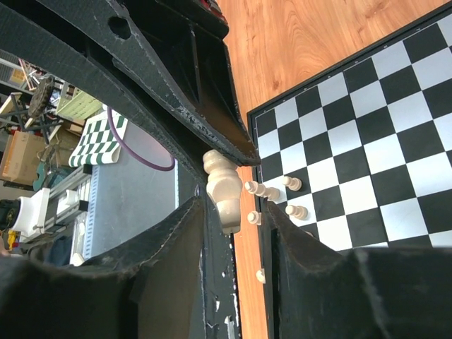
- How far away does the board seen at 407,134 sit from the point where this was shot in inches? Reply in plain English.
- 12.2 in, roughly.
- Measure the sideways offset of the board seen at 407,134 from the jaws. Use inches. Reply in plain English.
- It's 6.9 in to the right.
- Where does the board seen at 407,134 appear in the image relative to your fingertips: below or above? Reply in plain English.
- The board seen at 407,134 appears above the fingertips in the image.
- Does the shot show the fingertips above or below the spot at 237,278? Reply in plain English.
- The fingertips appear above the spot at 237,278 in the shot.
